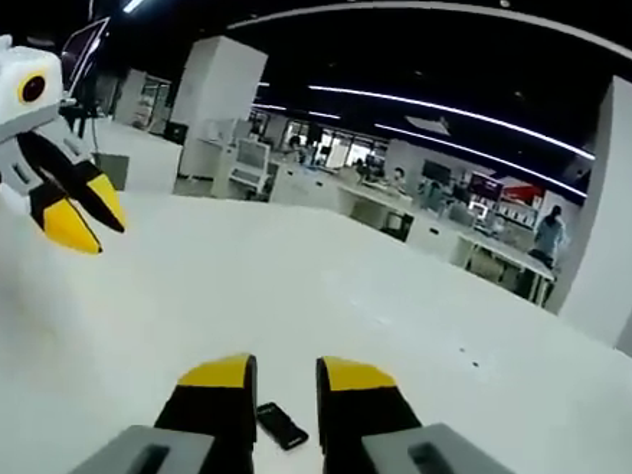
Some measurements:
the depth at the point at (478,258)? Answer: 2.860 m
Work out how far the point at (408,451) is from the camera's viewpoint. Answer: 0.053 m
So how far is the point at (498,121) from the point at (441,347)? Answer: 4.694 m
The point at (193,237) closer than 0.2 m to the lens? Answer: Nope
